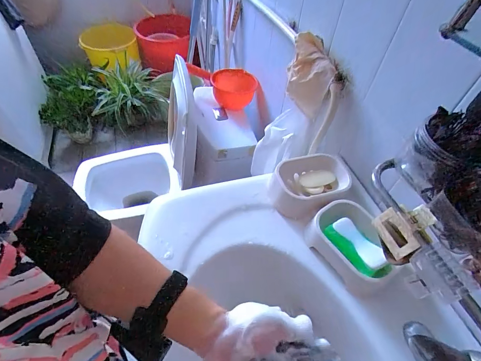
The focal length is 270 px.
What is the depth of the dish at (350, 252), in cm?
47.5
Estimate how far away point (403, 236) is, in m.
0.296
